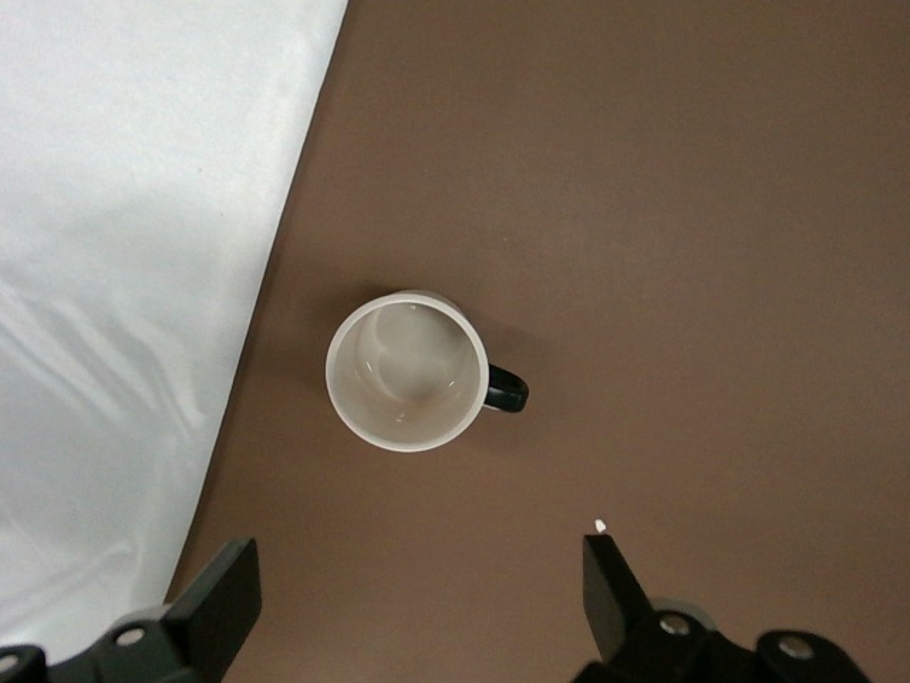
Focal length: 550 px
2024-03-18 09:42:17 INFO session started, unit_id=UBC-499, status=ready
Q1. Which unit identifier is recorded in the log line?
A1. UBC-499

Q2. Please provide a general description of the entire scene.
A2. The photo looks down on a brown surface, on which a white-rimmed mug with a black handle stands near the centre. A white, slightly creased sheet of material covers the left side. Two black gripper fingers are visible in the lower corners.

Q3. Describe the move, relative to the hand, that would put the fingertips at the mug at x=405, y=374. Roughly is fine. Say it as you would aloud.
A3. left: three centimetres / up: one centimetre / forward: twenty-five centimetres

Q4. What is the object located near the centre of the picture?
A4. It is a mug, viewed from above.

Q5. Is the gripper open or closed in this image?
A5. The gripper is open.

